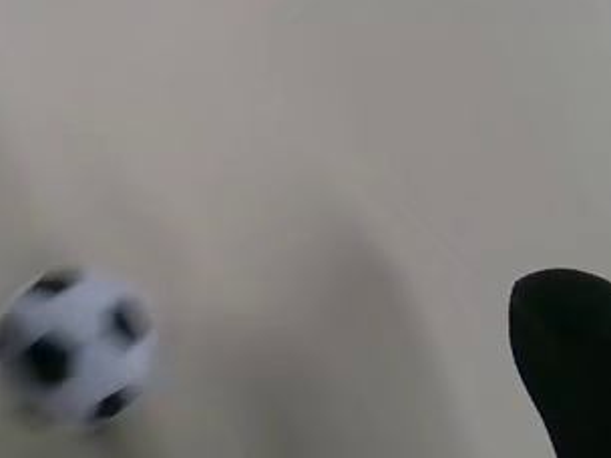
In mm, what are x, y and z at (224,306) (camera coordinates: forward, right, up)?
(123, -13, -12)

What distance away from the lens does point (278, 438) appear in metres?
0.115

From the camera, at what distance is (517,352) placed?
102 millimetres

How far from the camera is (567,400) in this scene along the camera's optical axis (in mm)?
89

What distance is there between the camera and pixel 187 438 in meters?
0.112

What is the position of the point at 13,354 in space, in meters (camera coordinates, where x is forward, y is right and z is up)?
(0.103, -0.039, -0.017)

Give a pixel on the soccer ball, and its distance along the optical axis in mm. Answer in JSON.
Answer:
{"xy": [77, 346], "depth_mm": 104}

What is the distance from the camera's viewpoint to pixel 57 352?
0.103 m

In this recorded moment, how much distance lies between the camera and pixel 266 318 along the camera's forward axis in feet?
0.404

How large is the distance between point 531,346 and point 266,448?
0.040 metres

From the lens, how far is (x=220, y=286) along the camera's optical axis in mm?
124

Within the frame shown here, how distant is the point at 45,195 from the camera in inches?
4.93
